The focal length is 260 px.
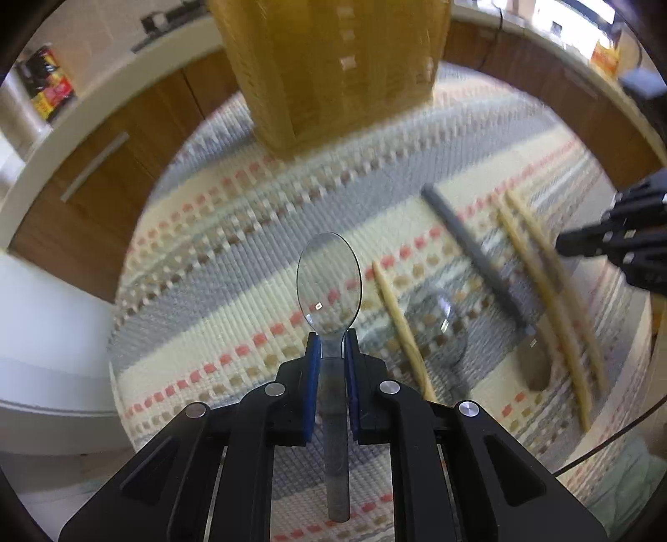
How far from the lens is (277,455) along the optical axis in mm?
121

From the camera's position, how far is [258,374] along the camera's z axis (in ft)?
0.45

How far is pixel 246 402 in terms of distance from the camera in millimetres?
68

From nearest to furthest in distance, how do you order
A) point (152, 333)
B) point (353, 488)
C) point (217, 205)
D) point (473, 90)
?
point (353, 488), point (152, 333), point (217, 205), point (473, 90)

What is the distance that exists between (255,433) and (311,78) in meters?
0.19

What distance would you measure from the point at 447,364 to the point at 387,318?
4.6 cm

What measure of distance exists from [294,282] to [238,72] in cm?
15.3

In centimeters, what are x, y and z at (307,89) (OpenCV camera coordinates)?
(-1.8, -12.6, 13.8)

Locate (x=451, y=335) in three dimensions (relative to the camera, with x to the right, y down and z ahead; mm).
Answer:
(70, 35, 138)

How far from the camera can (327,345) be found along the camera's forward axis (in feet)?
0.44

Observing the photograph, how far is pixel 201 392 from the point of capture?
135 mm

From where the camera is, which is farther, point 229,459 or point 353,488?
point 353,488

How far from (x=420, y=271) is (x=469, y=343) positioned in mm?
54

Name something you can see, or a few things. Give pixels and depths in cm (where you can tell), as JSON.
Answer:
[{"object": "clear spoon", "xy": [329, 284]}, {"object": "basket", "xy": [334, 63], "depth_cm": 12.5}]

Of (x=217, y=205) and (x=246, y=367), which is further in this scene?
(x=217, y=205)

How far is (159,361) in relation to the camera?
141mm

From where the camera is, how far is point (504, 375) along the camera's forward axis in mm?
127

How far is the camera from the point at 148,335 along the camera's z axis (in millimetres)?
148
